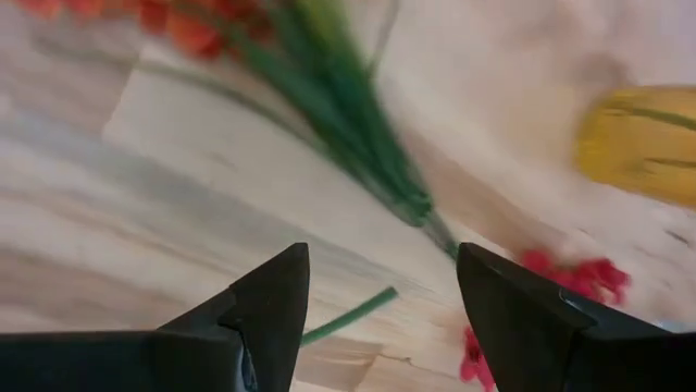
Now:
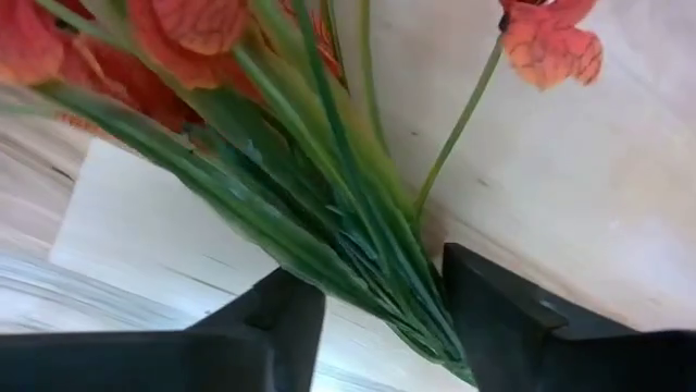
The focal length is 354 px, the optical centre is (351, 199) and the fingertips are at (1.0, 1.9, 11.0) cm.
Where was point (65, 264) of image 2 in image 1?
[114, 139]
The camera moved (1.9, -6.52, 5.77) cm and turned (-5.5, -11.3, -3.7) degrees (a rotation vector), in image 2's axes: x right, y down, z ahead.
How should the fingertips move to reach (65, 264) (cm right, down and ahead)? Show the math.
Match in image 1: (114, 139)
Lens distortion: small
Without the rotation = (114, 139) rotated by (5.5, 11.3, 3.7) degrees = (205, 99)
Shift in y = 99 - 264 = -165 px
Pixels from centre = 99 - 199 = -100 px
Depth = (focal length * move down - pixels from centre * move ahead) / shift = (354 * (-6.52) - (-100) * 5.77) / (-165) = (-2308.08 - (-577)) / (-165) = -1731.08 / (-165) = 10.5 cm
Right of the camera = (x - centre x) * depth / focal length = (65 - 351) * 10.5 / 354 = -8.5 cm
Down from the camera = (y - centre y) * depth / focal length = (264 - 199) * 10.5 / 354 = 1.9 cm
From the fingertips = (right, down, depth) - fingertips = (-8.5, 1.9, 10.5) - (1.0, 1.9, 11.0) = (-9.5, 0.0, -0.5) cm
If I closed now, would that point be between the fingertips? no
